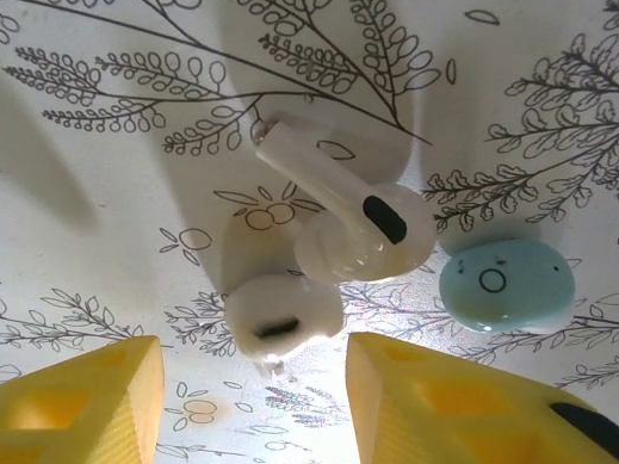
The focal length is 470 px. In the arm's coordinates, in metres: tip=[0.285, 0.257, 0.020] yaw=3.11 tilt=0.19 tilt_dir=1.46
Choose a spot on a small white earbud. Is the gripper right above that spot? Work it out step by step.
Small white earbud: pixel (276, 313)
Going straight down, the gripper lands at: (255, 356)
Gap right in the image: about 0.005 m
Gap up in the image: about 0.011 m
Image right, in the arm's axes = (cos(yaw), sin(yaw)) = (cos(3.11), sin(3.11)) = (-1.000, 0.032)
Image up, in the arm's axes = (-sin(yaw), cos(yaw)) = (-0.032, -1.000)
Move = gap right * image right + gap up * image up = 0.005 * (-1.000, 0.032) + 0.011 * (-0.032, -1.000) = (-0.005, -0.011) m
Target = tip + move = (0.285, 0.257) + (-0.005, -0.011) = (0.280, 0.246) m
Length of the move = sqrt((-0.005)^2 + (-0.011)^2) = 0.012 m
Lined up (within 0.02 m)? 0.012 < 0.02, so yes
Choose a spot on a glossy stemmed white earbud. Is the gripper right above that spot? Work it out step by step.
Glossy stemmed white earbud: pixel (373, 233)
Going straight down, the gripper lands at: (255, 356)
Gap right in the image: about 0.017 m
Gap up in the image: about 0.040 m
Image right, in the arm's axes = (cos(yaw), sin(yaw)) = (cos(3.11), sin(3.11)) = (-1.000, 0.032)
Image up, in the arm's axes = (-sin(yaw), cos(yaw)) = (-0.032, -1.000)
Move = gap right * image right + gap up * image up = 0.017 * (-1.000, 0.032) + 0.040 * (-0.032, -1.000) = (-0.018, -0.039) m
Target = tip + move = (0.285, 0.257) + (-0.018, -0.039) = (0.267, 0.218) m
Length of the move = sqrt((-0.018)^2 + (-0.039)^2) = 0.043 m
Lined up (within 0.02 m)? 0.043 >= 0.02, so no
